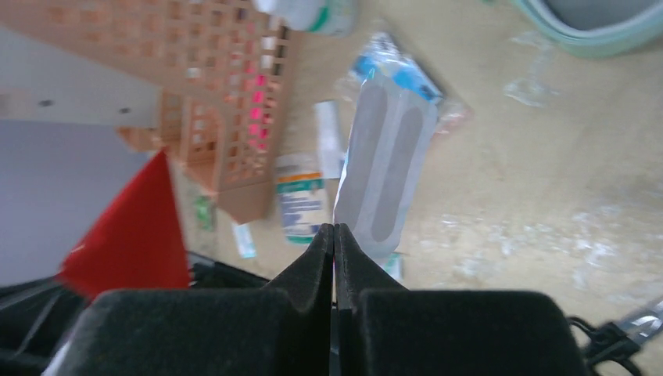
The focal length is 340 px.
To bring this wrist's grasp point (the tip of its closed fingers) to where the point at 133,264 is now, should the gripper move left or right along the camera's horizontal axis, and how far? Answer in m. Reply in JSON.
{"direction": "left", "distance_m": 0.151}

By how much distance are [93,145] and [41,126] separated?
0.085 m

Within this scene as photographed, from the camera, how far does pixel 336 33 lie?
0.348m

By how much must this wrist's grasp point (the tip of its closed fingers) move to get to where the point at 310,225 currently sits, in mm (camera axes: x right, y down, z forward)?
(-33, 25, 284)

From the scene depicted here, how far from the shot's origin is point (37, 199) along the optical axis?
63.1cm

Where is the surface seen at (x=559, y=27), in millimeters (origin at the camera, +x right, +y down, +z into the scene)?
(118, -89, 179)

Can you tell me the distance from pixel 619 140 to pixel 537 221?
0.081 m

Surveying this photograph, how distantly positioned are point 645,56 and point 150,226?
37.7 cm

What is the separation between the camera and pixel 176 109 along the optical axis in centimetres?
49.6

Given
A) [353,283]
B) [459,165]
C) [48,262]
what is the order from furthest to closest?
[48,262], [459,165], [353,283]

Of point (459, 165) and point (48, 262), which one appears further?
point (48, 262)

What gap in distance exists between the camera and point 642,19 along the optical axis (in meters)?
0.158

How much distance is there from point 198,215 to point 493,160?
52.1cm

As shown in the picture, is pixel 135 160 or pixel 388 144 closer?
pixel 388 144

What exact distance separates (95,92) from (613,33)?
1.790 feet

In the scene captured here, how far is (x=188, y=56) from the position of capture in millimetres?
313

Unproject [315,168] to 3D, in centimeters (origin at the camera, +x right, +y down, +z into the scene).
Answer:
(-2.8, -3.1, 42.4)

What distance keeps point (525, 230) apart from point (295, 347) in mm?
291

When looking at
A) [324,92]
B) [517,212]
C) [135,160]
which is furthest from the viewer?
[135,160]

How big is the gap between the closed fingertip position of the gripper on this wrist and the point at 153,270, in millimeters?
193

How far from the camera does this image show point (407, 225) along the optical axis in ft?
1.171

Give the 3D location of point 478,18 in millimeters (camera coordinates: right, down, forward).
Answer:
(116, -143, 276)

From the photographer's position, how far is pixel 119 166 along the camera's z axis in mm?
730

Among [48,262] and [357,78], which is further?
[48,262]

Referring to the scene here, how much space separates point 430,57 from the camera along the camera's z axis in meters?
0.307

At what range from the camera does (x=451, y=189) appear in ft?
1.047

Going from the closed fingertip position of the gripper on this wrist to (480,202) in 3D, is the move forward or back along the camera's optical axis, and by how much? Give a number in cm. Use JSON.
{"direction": "forward", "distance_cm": 15.5}
